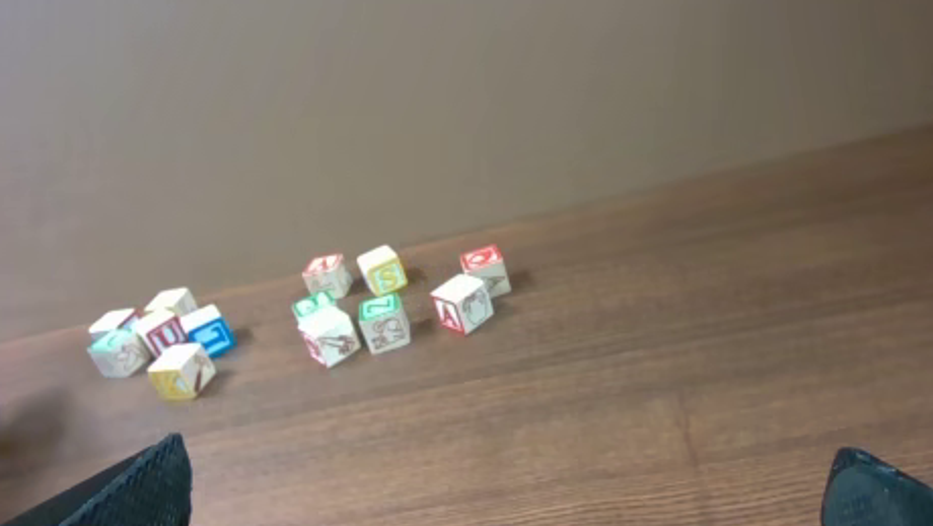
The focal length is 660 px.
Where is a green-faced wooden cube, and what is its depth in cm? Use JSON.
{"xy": [384, 323], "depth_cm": 47.4}
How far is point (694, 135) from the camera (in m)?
0.61
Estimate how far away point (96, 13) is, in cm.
54.7
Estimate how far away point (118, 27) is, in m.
0.55
